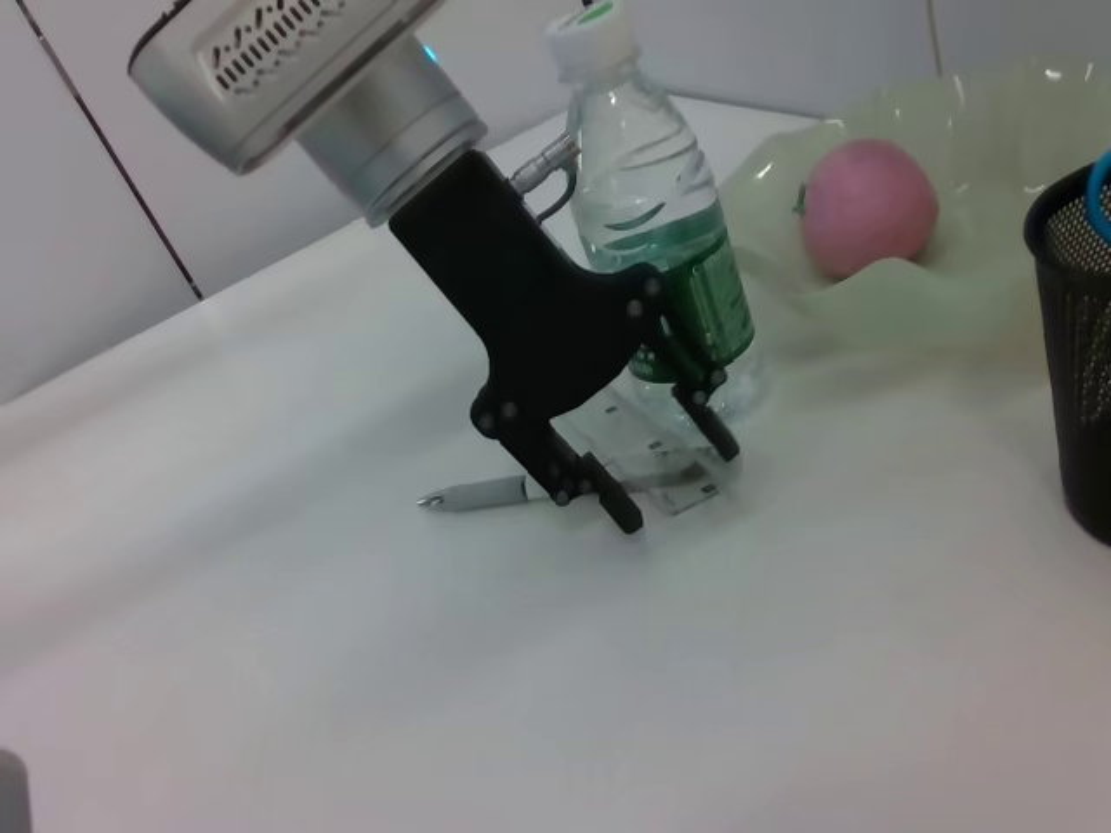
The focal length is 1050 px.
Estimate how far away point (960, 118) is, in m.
0.553
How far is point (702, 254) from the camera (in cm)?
42.6
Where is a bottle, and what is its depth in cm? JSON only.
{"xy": [646, 207], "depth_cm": 41.5}
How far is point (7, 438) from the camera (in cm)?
74.2
